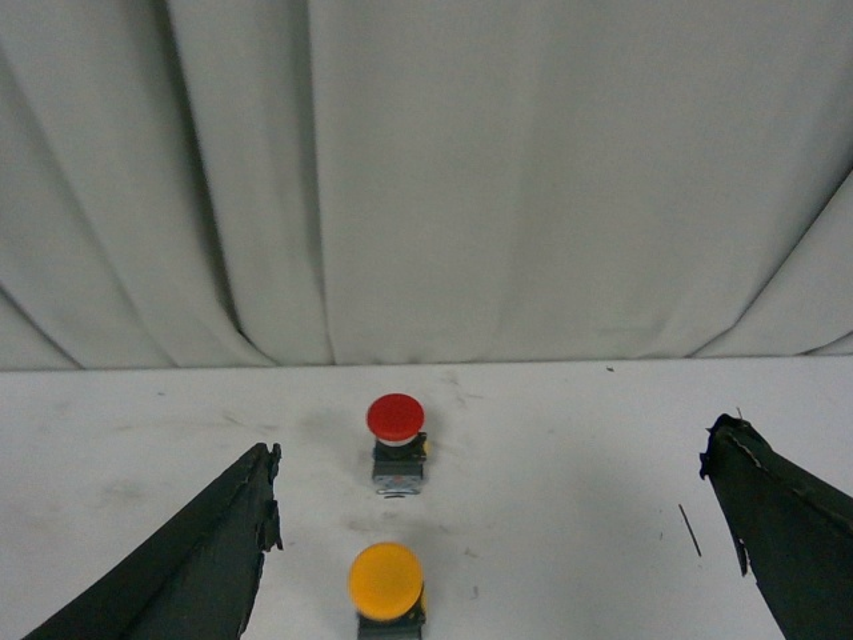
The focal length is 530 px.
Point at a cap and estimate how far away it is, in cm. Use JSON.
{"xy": [395, 416], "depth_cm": 34.7}
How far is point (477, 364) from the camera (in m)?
0.49
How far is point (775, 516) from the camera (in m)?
0.08
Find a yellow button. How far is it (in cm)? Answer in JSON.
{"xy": [387, 574], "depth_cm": 26.9}
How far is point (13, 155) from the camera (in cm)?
31.2
